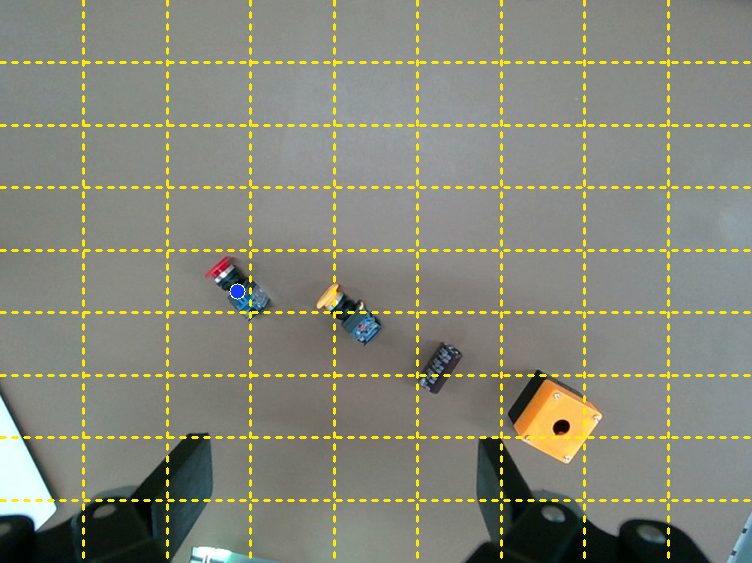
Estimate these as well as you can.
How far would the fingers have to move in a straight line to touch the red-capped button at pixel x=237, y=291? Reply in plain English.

Around 420mm to the red-capped button at pixel x=237, y=291.

